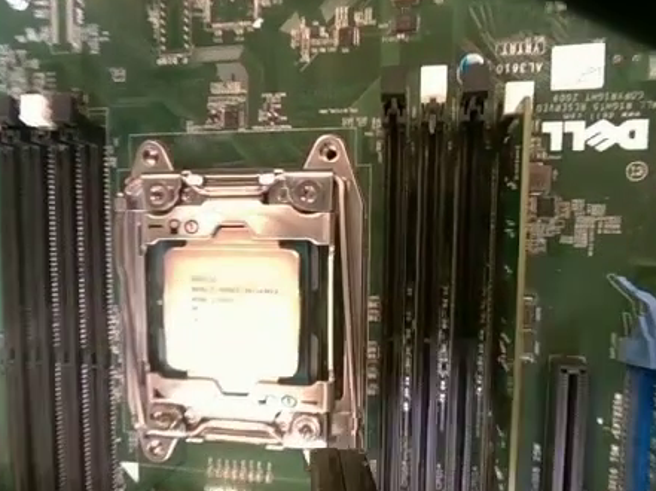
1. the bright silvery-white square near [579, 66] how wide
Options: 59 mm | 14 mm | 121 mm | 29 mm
14 mm
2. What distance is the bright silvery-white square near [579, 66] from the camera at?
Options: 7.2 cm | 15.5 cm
15.5 cm
